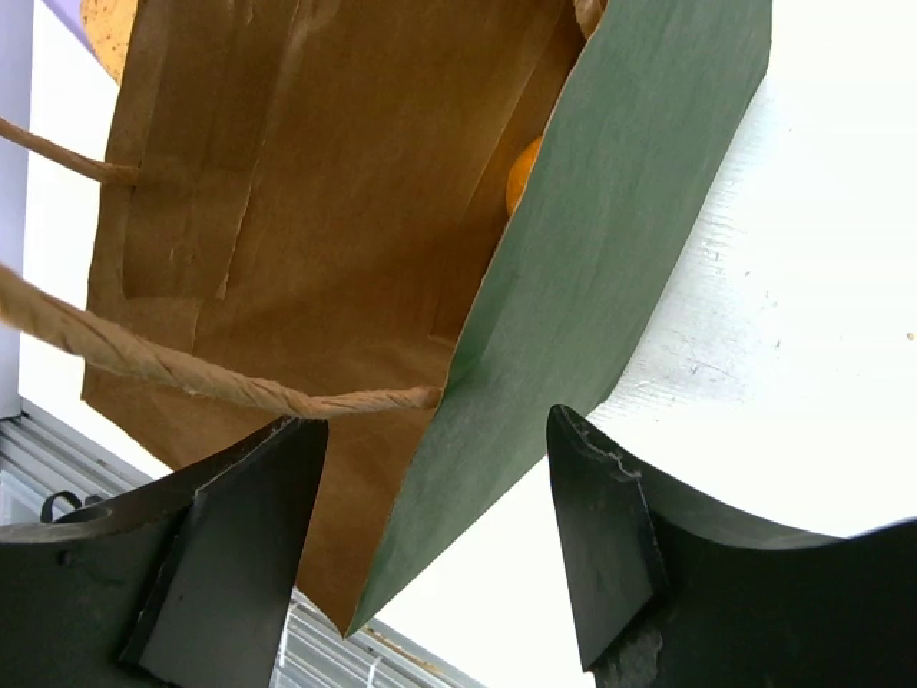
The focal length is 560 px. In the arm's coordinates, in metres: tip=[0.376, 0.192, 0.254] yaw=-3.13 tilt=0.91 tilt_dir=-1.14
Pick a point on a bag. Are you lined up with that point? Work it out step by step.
Bag: pixel (351, 122)
Where the gripper would land if it went straight down: (621, 352)
Error right in the picture ≈ -0.056 m
Error up in the picture ≈ 0.095 m
Picture right, in the arm's axes = (cos(yaw), sin(yaw)) = (cos(-3.13), sin(-3.13)) = (-1.000, -0.012)
Picture up, in the arm's axes = (-sin(yaw), cos(yaw)) = (0.012, -1.000)
Move = error right × picture right + error up × picture up = -0.056 × (-1.000, -0.012) + 0.095 × (0.012, -1.000) = (0.057, -0.094) m
Target = tip + move = (0.376, 0.192) + (0.057, -0.094) = (0.433, 0.098) m
Distance to move = √(0.057² + (-0.094)²) = 0.110 m
Lined up (within 0.02 m)? 0.110 ≥ 0.02, so no
